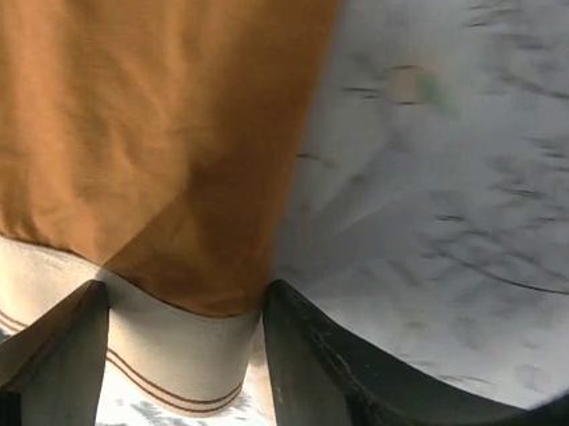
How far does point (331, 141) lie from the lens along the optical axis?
133mm

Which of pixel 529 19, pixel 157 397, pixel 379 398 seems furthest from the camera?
pixel 157 397

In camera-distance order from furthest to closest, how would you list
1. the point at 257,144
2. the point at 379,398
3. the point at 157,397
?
the point at 157,397, the point at 257,144, the point at 379,398

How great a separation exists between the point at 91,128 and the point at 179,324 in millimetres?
53

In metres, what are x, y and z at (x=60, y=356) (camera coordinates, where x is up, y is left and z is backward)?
(-0.024, 0.038, -0.092)

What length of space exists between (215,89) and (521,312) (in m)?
0.080

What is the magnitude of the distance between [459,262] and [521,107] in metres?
0.035

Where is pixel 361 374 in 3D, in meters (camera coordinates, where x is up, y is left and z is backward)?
(-0.024, -0.011, -0.087)

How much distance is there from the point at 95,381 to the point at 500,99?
3.98 inches

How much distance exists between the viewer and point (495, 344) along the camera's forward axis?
0.443 feet

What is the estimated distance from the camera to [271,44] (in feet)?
0.396

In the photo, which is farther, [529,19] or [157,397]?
[157,397]

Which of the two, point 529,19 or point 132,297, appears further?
point 132,297

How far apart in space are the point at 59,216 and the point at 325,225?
68 millimetres

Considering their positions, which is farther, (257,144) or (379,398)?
(257,144)

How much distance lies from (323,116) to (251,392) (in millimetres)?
88

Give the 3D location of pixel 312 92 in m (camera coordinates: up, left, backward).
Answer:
(0.026, -0.006, -0.129)

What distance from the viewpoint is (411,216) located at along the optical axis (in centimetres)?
13.2

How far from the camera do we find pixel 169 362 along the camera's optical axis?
0.480 feet

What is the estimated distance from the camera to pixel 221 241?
13.6 centimetres

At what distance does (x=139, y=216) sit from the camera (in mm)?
136

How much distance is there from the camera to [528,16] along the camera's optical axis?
0.358ft

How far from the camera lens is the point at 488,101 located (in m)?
0.117
